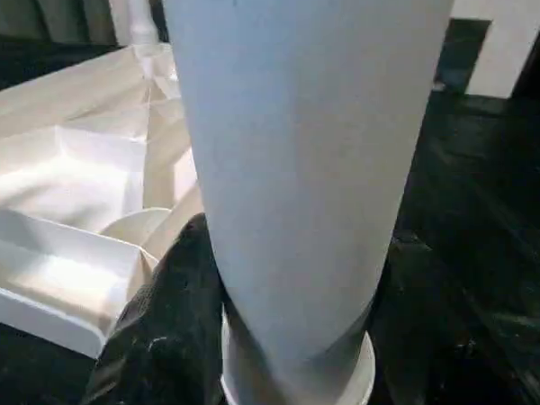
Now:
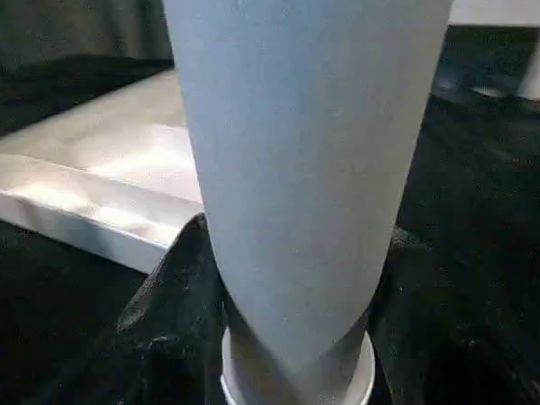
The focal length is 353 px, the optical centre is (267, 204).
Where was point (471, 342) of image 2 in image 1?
on the gripper
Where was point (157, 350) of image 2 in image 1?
on the gripper
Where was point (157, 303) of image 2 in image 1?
on the gripper
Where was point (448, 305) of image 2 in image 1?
on the gripper
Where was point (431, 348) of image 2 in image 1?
on the gripper
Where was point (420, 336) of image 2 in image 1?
on the gripper
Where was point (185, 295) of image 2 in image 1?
on the gripper
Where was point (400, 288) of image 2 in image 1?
on the gripper
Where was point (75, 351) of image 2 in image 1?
out of view
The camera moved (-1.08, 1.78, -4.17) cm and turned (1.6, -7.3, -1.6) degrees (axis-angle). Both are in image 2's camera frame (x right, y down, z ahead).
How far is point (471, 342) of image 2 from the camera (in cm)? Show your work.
Match in image 1: it moves with the camera, so can't triangulate
Depth by eye ~ 5.5 cm
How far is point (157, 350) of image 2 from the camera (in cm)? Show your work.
Match in image 1: it moves with the camera, so can't triangulate
Depth by eye ~ 5.4 cm
